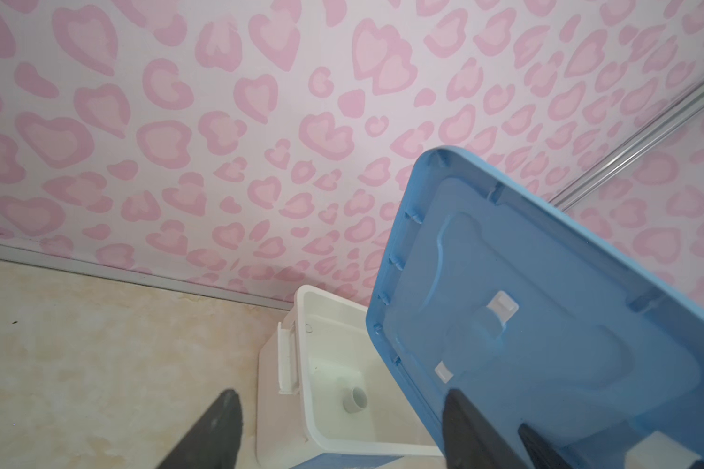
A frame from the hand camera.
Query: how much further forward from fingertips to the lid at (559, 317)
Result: 0.115 m
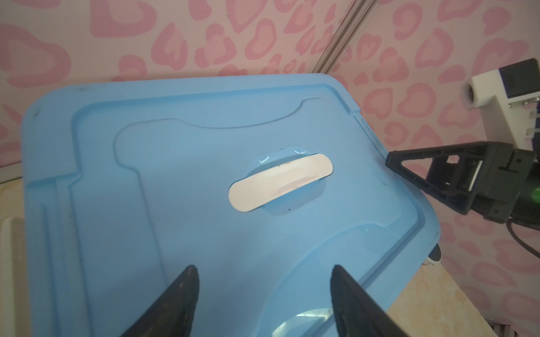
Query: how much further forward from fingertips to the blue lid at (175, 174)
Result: 0.061 m
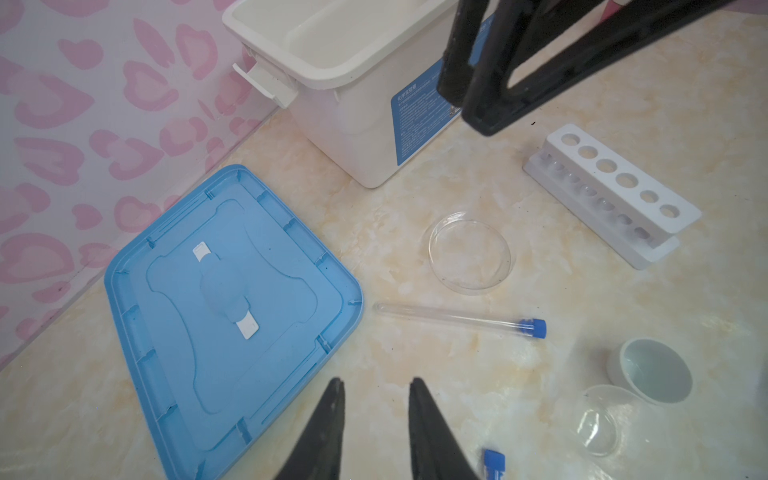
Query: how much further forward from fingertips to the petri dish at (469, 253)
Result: 0.204 m
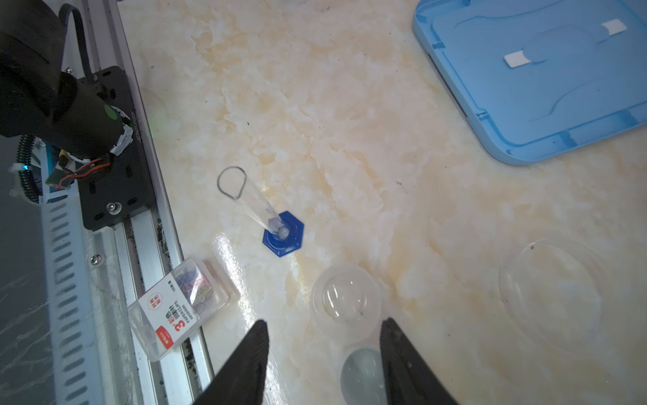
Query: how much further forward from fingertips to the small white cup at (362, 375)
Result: 0.040 m
